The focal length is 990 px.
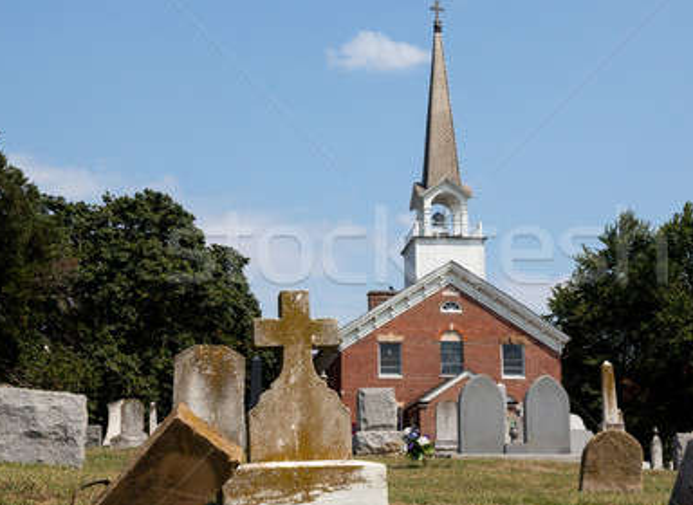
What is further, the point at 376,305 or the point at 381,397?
the point at 376,305

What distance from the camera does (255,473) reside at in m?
8.14

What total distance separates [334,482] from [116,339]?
133 feet

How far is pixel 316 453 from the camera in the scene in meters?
8.63

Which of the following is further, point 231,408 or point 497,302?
point 497,302

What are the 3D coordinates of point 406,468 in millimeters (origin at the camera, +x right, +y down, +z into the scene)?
(1214, 4319, 19796)

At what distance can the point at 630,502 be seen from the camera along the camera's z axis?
11399mm

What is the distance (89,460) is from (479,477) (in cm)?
689

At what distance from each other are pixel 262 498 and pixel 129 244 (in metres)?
41.0

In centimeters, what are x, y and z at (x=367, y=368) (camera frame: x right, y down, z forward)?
(99, 548, 4664)

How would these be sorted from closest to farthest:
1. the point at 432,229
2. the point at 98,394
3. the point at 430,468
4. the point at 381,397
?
the point at 430,468 < the point at 381,397 < the point at 98,394 < the point at 432,229

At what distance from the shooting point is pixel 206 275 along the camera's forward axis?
48040 mm

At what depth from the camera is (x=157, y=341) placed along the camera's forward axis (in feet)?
157

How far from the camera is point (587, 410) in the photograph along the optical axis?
53.9m

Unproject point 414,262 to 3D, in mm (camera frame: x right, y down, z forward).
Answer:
(3633, 535, 52910)

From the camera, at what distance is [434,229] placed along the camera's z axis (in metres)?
53.7

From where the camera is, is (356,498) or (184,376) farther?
(184,376)

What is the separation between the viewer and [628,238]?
56811 mm

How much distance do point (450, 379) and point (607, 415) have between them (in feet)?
95.6

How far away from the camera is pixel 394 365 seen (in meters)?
47.0

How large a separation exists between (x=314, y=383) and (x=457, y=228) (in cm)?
4531

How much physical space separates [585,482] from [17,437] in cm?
858

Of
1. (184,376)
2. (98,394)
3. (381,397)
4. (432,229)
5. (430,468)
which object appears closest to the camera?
(184,376)
